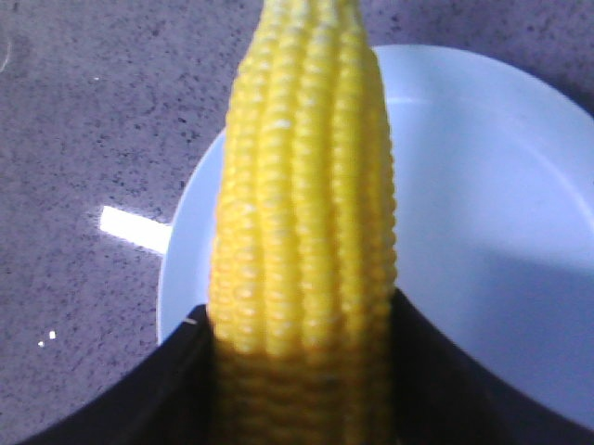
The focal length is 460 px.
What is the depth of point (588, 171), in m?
0.129
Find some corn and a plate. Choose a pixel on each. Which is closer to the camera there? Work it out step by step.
Corn: at (303, 273), depth ≈ 8.7 cm
Plate: at (494, 148), depth ≈ 14.8 cm
Compare the depths: 8.7 < 14.8
Answer: corn
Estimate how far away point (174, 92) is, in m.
0.248
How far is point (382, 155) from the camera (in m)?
0.097
